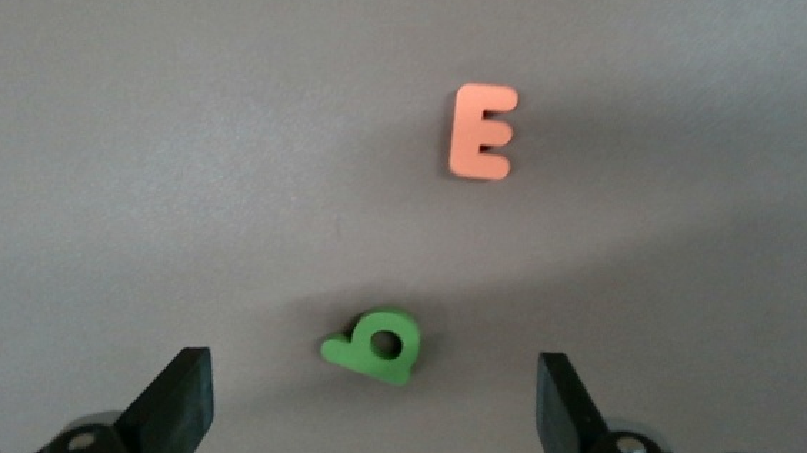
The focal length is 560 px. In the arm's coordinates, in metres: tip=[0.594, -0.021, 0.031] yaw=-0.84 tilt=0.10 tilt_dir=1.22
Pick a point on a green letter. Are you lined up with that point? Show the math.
Green letter: pixel (373, 345)
Where the gripper would land: (386, 340)
Offset right in the picture: about -0.005 m
Offset up in the picture: about -0.001 m
Picture right, in the arm's axes = (cos(yaw), sin(yaw)) = (cos(-0.84), sin(-0.84)) = (0.667, -0.745)
Picture up, in the arm's axes = (-sin(yaw), cos(yaw)) = (0.745, 0.667)
Move = offset right * picture right + offset up * picture up = -0.005 * (0.667, -0.745) + (-0.001) * (0.745, 0.667) = (-0.004, 0.003) m
Target = tip + move = (0.594, -0.021) + (-0.004, 0.003) = (0.590, -0.018) m
Length of the move = sqrt((-0.004)^2 + 0.003^2) = 0.005 m
Lined up (within 0.02 m)? 0.005 < 0.02, so yes
